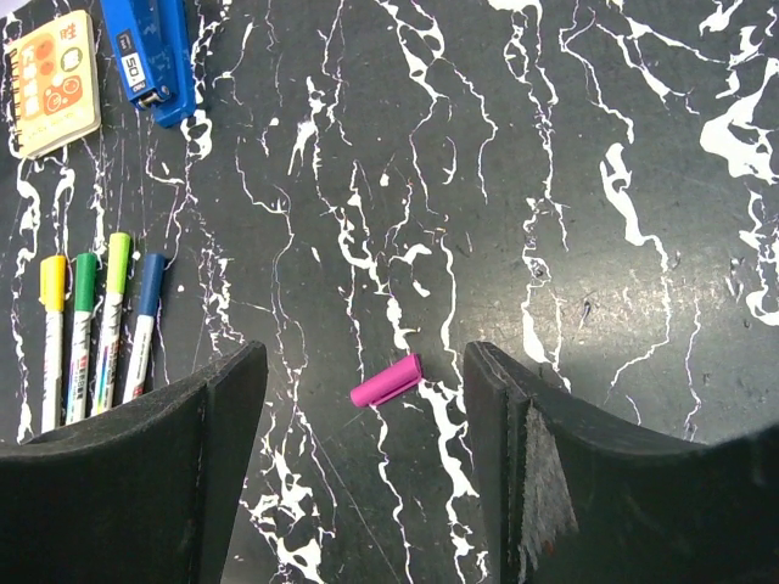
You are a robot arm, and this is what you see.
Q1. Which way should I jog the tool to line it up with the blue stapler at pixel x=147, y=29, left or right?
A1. left

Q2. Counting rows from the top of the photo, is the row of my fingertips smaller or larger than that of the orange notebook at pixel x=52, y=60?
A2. Larger.

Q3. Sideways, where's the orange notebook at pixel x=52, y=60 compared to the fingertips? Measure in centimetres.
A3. left 25.4

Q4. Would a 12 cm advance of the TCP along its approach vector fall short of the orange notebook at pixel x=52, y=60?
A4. Yes.

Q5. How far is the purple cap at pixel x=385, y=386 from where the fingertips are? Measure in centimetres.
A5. 10.8

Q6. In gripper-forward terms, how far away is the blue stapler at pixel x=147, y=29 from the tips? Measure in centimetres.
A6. 25.5

